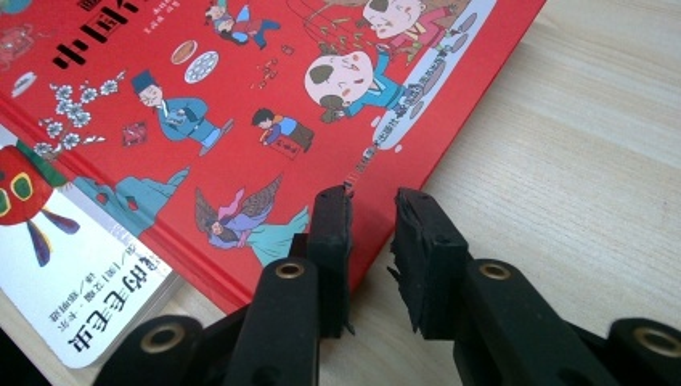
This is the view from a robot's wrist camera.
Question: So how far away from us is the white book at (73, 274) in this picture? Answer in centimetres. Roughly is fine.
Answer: 13 centimetres.

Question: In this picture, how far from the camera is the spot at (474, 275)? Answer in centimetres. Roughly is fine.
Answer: 7 centimetres.

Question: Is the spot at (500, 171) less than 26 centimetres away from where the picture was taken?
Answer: Yes.

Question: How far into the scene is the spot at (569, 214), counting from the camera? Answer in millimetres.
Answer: 127 millimetres.

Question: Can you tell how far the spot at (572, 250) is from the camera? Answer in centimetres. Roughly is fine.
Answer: 12 centimetres.

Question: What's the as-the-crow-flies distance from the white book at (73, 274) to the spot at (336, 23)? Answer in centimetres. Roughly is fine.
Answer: 14 centimetres.

